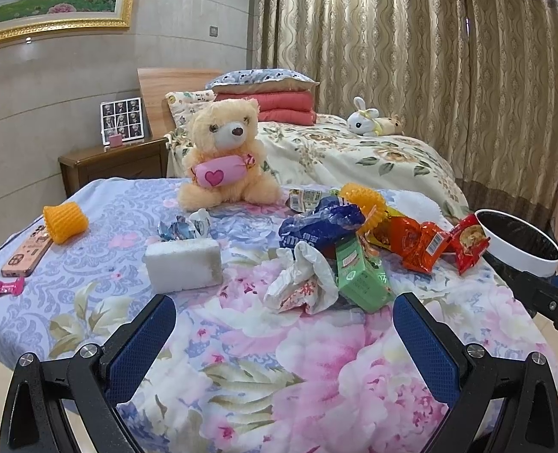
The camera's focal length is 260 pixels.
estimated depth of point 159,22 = 1.239 m
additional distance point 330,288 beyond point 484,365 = 0.183 m
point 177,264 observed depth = 0.253 m
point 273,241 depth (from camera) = 0.367 m
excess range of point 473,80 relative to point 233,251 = 0.953 m
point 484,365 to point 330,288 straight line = 0.184 m
